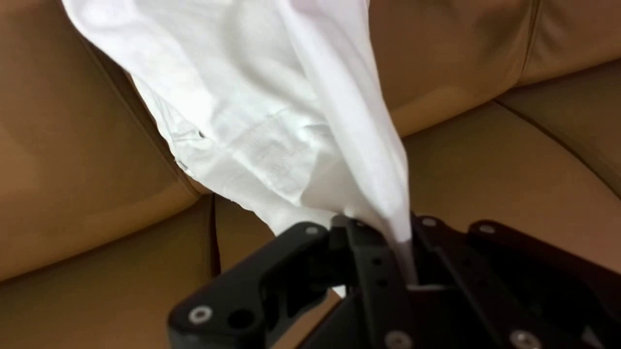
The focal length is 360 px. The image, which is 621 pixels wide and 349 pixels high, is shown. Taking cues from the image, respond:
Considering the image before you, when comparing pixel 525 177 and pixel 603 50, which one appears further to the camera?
pixel 603 50

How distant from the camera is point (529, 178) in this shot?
519 mm

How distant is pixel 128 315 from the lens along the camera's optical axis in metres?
0.50

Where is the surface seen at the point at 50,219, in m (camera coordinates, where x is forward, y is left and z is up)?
(0.523, 0.385, -0.064)

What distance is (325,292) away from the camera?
12.5 cm

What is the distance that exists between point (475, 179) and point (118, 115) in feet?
1.68

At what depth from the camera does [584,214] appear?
46.7cm

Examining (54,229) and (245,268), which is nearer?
(245,268)

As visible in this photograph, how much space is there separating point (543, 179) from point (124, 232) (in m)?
0.65

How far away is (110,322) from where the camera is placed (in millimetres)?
495

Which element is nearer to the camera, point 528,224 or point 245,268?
point 245,268

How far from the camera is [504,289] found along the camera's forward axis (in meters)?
0.09

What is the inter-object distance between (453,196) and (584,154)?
0.21 meters

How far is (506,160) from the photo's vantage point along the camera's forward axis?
1.796ft

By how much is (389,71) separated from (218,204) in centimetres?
35.3

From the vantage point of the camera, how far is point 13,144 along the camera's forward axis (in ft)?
1.47

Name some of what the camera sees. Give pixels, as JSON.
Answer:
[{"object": "white clothing", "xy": [271, 121]}]

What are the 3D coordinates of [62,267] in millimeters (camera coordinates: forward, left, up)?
(579, 406, -149)
